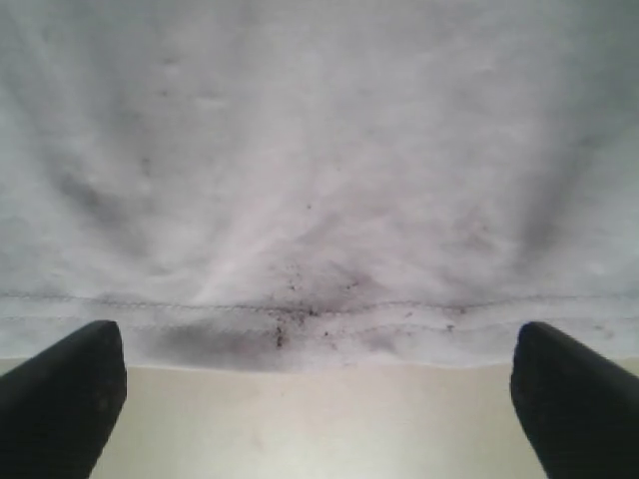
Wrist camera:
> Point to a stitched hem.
319,314
